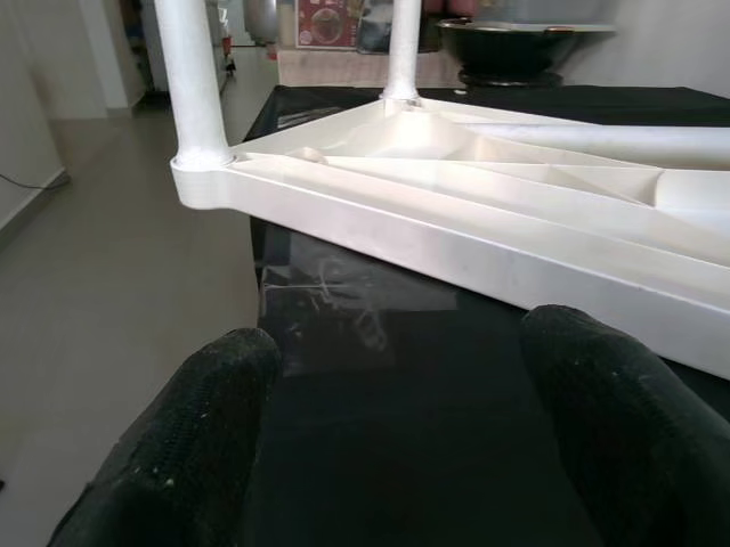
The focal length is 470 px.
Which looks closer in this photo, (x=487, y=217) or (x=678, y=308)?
(x=678, y=308)

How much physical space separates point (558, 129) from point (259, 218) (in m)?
0.30

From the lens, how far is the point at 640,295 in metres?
0.21

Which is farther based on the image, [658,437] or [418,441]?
[418,441]

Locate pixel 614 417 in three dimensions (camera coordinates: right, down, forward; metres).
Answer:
(0.037, 0.021, 0.069)

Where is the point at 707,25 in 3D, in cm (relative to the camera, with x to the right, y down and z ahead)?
(64.2, -47.6, 85.7)

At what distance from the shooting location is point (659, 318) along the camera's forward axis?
0.692 ft

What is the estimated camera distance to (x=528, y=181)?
0.34m

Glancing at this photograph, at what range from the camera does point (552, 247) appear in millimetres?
265

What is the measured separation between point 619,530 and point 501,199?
0.30m

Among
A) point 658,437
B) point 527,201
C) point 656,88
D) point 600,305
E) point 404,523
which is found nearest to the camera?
point 658,437

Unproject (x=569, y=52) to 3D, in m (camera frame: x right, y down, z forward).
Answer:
(0.527, -0.585, 1.184)

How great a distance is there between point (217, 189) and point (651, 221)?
0.30m

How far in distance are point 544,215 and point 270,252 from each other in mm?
196

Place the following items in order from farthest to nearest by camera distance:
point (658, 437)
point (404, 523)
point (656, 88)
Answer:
1. point (656, 88)
2. point (404, 523)
3. point (658, 437)

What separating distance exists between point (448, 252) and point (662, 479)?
208 millimetres

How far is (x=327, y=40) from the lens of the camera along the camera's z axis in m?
1.26

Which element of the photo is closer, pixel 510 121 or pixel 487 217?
pixel 487 217

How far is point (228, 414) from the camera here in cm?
7.5

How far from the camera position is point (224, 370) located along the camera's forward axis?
7.9 centimetres

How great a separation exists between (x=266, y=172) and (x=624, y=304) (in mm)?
253

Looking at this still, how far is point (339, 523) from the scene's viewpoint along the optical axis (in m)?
0.15

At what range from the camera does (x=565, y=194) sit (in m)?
0.33
